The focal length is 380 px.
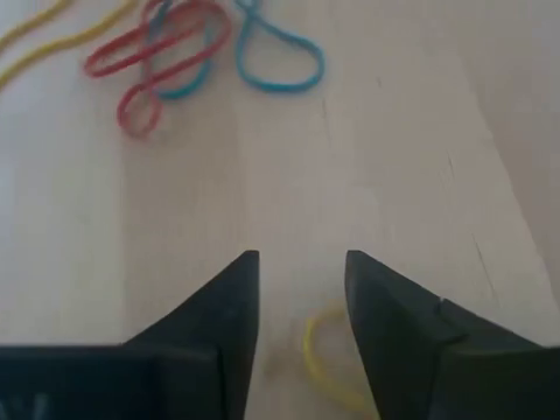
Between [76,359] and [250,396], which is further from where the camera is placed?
[250,396]

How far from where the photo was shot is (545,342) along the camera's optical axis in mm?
115

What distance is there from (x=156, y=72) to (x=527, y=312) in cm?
16.5

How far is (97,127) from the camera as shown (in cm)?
15.6

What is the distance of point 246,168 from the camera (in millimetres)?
143

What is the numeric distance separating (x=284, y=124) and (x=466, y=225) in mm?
75

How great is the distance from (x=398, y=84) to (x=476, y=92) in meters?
0.029

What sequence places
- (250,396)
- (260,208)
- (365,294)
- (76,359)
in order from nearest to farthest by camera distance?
1. (76,359)
2. (365,294)
3. (250,396)
4. (260,208)

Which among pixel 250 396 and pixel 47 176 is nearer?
pixel 250 396

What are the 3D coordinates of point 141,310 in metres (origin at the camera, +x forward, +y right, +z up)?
(0.128, -0.048, -0.035)

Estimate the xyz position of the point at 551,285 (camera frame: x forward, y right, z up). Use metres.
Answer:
(0.120, 0.085, -0.024)

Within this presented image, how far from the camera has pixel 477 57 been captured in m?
0.150

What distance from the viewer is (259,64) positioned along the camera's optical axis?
158 mm

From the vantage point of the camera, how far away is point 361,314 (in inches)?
3.81

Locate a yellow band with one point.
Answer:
[329,349]

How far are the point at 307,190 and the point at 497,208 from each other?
65 mm

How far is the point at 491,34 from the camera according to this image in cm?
15.3

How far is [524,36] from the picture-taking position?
0.496ft
